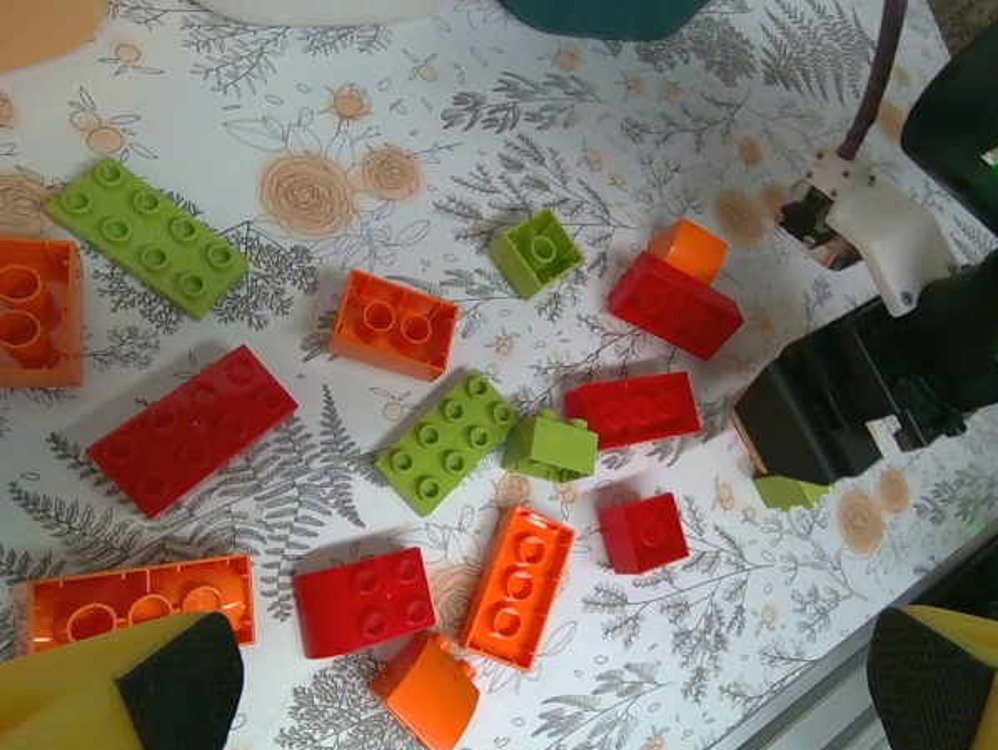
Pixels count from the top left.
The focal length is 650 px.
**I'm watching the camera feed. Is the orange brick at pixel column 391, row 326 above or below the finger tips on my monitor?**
In the camera image, the orange brick at pixel column 391, row 326 is above the finger tips.

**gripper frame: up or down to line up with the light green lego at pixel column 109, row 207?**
For pointing at the light green lego at pixel column 109, row 207, the required vertical shift in the end effector's frame is up.

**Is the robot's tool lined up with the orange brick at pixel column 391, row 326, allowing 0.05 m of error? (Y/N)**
N

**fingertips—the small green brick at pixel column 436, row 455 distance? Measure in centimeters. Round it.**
The small green brick at pixel column 436, row 455 is 19 cm away.

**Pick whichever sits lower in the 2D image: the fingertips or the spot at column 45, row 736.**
In the 2D image, the spot at column 45, row 736 appears lower than the fingertips.

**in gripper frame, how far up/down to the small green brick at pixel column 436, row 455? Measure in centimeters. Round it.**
In gripper coordinates, the vertical correction needed to align with the small green brick at pixel column 436, row 455 is 7 cm down.

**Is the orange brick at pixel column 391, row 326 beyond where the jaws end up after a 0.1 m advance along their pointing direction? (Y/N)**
Y

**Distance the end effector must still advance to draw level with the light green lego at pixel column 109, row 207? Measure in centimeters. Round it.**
Around 18 cm forward.

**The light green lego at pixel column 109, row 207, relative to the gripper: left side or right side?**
Hmm, left.

